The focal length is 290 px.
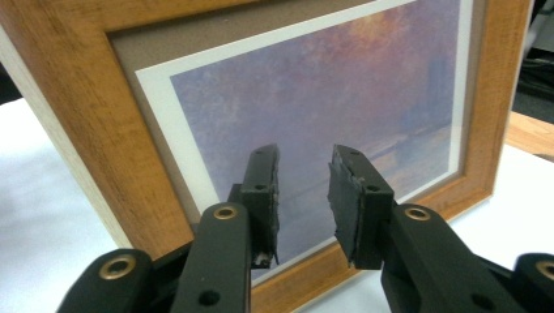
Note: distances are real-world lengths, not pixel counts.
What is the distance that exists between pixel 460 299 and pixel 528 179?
0.28 meters

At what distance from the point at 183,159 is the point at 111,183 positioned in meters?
0.03

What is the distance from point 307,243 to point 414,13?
0.418ft

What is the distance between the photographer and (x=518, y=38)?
155 mm

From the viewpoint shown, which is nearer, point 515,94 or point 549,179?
point 549,179

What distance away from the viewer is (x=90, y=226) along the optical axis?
0.24 metres

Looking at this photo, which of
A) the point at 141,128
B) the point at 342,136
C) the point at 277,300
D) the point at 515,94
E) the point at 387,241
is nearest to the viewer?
the point at 387,241

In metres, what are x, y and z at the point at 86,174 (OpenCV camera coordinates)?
(-0.063, 0.006, 0.094)

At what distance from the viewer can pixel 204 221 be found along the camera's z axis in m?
0.07

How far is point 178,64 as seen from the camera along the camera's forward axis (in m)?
0.10

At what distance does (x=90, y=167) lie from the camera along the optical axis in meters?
0.09

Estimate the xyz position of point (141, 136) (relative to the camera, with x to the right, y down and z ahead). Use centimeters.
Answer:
(-4.7, -0.7, 9.9)

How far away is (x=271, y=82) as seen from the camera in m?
0.12

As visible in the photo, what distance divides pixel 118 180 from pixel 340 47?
0.10 metres

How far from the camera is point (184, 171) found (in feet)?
0.37

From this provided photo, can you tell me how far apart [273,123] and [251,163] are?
0.03m

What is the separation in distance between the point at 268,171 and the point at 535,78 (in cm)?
194.2

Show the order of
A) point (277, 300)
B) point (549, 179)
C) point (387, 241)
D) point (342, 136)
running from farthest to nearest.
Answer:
point (549, 179) → point (277, 300) → point (342, 136) → point (387, 241)

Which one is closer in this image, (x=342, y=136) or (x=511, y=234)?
(x=342, y=136)

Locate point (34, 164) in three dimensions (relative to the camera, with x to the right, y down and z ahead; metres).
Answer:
(-0.253, 0.009, 0.295)

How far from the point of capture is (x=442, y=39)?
14.1 centimetres

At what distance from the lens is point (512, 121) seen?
1.104ft

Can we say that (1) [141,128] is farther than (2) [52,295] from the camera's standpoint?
No
